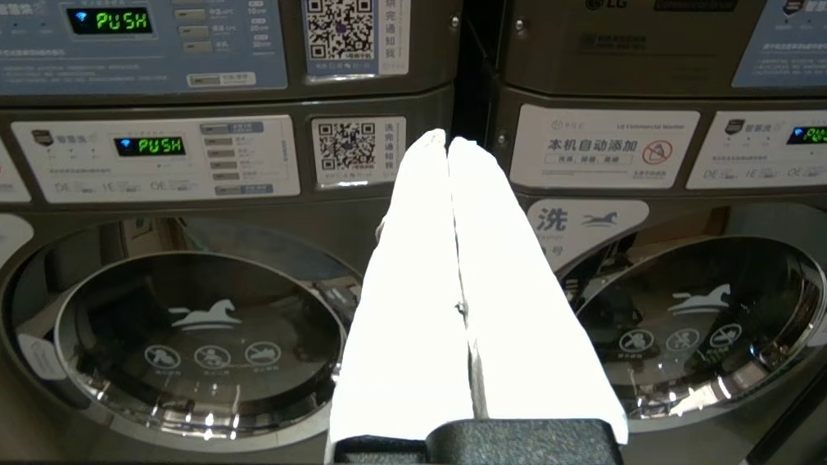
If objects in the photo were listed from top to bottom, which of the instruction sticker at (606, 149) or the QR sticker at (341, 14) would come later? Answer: the instruction sticker
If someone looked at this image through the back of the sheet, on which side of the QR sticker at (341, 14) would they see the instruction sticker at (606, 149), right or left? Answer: left
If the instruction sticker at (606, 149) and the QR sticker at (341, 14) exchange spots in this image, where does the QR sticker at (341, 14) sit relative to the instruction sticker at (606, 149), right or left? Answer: right
